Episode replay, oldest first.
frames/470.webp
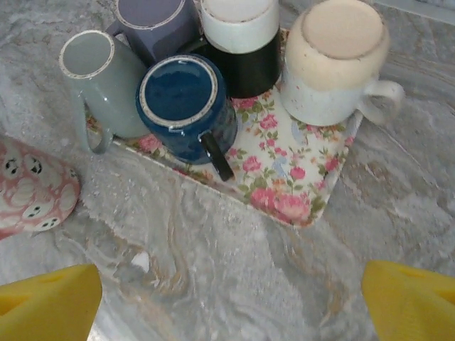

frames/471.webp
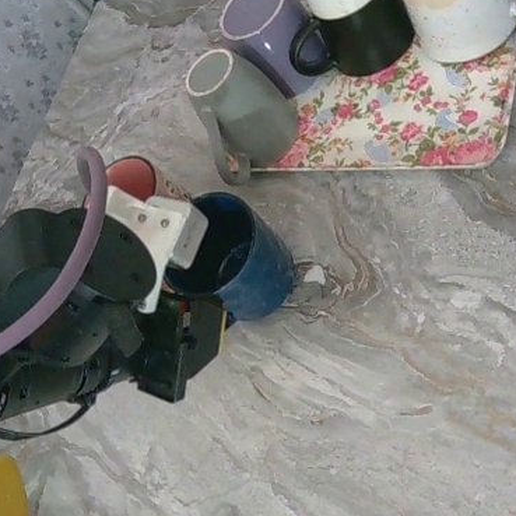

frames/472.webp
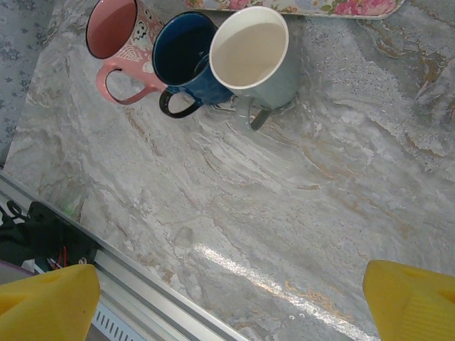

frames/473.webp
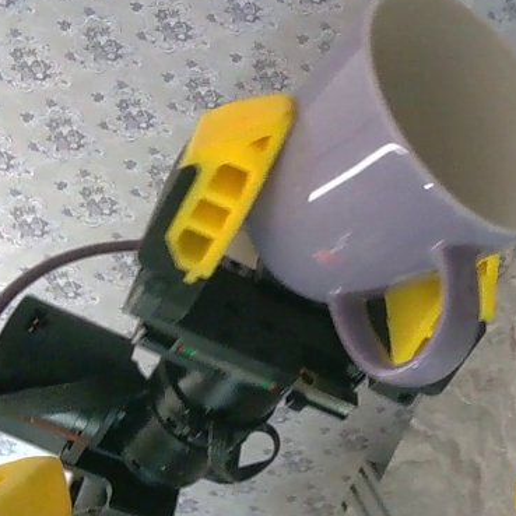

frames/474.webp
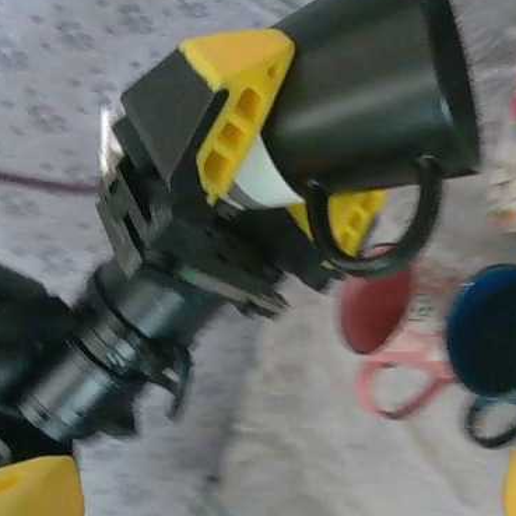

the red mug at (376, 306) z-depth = 45.5 cm
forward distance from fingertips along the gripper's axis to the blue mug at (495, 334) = 27.7 cm
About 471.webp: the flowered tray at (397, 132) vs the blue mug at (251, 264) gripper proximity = the blue mug
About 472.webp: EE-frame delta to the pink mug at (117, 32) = left by 14.9 cm, up by 8.3 cm, forward by 34.8 cm
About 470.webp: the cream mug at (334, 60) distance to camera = 22.1 cm
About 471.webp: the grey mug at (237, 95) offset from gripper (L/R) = left by 4.4 cm
